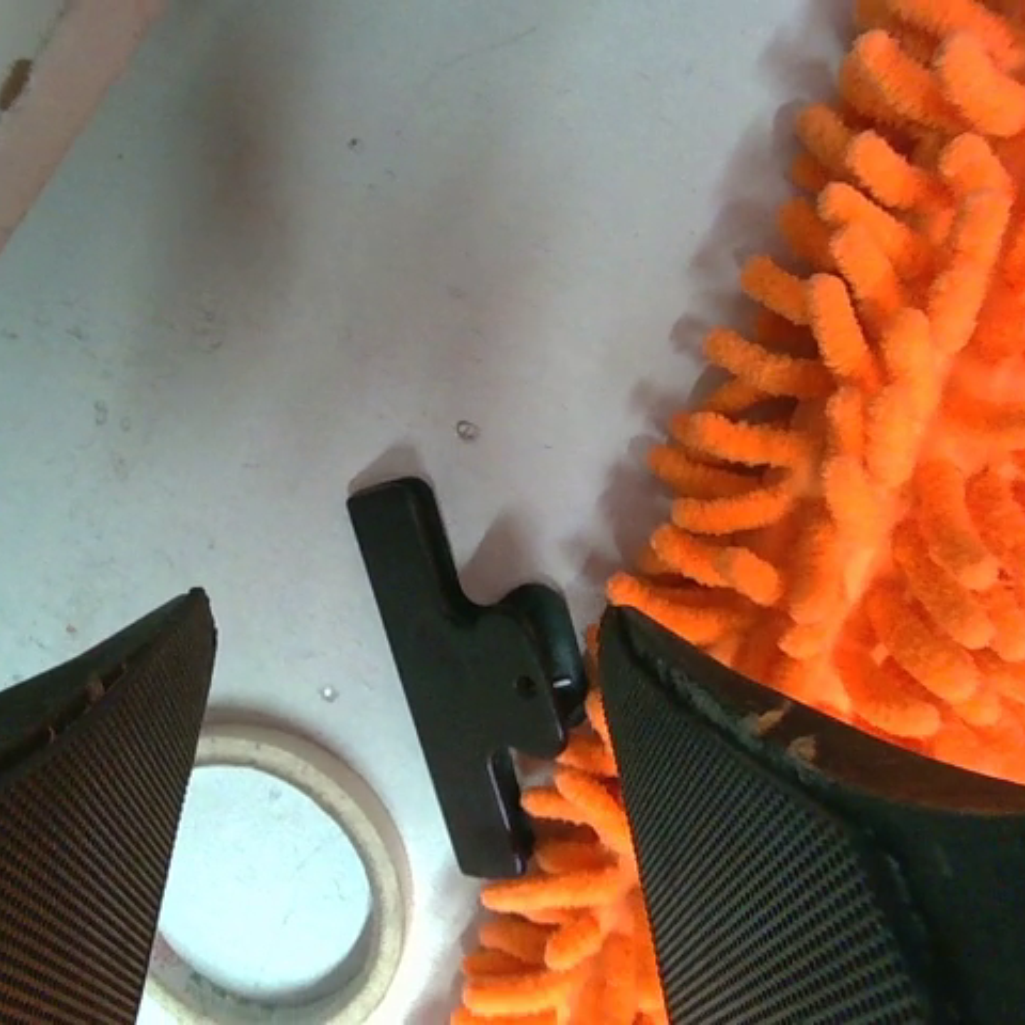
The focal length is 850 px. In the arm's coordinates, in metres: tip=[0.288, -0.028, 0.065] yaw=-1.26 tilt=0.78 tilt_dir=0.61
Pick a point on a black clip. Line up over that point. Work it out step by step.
Black clip: at (460, 663)
Going straight down, the gripper lands at: (475, 561)
Gap right in the image ≈ 0.001 m
Gap up in the image ≈ -0.021 m
Image right, in the arm's axes = (cos(yaw), sin(yaw)) = (cos(-1.26), sin(-1.26)) = (0.306, -0.952)
Image up, in the arm's axes = (-sin(yaw), cos(yaw)) = (0.952, 0.306)
Move = gap right × image right + gap up × image up = 0.001 × (0.306, -0.952) + (-0.021) × (0.952, 0.306) = (-0.020, -0.007) m
New position = tip + move = (0.288, -0.028) + (-0.020, -0.007) = (0.268, -0.035) m
Length of the move = √((-0.020)² + (-0.007)²) = 0.021 m
Lined up already (within 0.02 m)? 0.021 ≥ 0.02, so no
